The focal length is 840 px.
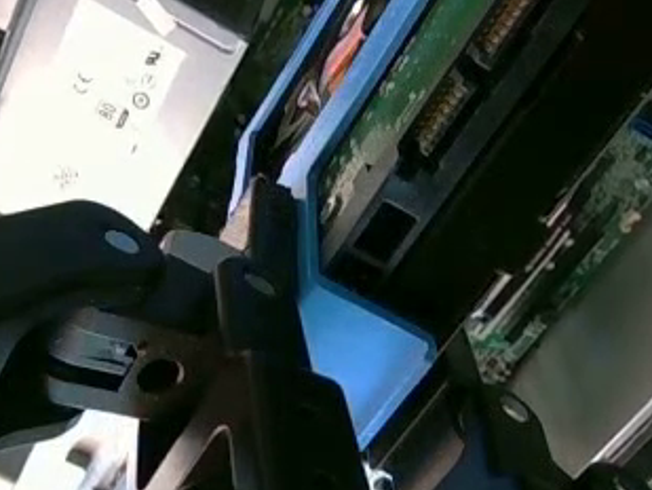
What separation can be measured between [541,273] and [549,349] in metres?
0.051

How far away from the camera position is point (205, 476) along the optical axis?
90 mm

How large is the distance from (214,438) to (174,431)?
17 millimetres

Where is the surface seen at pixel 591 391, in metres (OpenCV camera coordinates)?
(0.143, 0.080, 0.453)

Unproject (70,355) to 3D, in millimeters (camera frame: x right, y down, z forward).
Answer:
(-32, 14, 101)

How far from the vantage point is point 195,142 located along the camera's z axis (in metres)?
0.337

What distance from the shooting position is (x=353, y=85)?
0.156 m

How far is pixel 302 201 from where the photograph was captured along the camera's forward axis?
151mm

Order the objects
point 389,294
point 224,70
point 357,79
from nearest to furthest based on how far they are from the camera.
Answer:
point 389,294 → point 357,79 → point 224,70

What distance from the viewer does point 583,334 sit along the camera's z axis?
498mm

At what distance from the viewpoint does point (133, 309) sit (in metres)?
0.103

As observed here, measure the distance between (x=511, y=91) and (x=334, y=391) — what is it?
0.051m

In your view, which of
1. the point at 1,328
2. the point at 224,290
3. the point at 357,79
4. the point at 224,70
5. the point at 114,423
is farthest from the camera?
the point at 114,423

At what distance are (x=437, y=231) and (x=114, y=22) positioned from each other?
8.91 inches

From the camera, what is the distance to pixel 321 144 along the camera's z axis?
0.518 feet

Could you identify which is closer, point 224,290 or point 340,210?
point 224,290

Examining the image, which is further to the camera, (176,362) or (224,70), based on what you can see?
(224,70)

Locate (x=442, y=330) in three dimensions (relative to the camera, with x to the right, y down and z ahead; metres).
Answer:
(0.019, 0.014, 0.135)

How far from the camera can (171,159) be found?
0.339 m

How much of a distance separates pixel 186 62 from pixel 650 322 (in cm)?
27.2

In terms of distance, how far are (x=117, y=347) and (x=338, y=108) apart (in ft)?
0.237

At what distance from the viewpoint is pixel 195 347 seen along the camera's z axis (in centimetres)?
10.6

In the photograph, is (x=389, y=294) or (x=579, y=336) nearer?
(x=389, y=294)
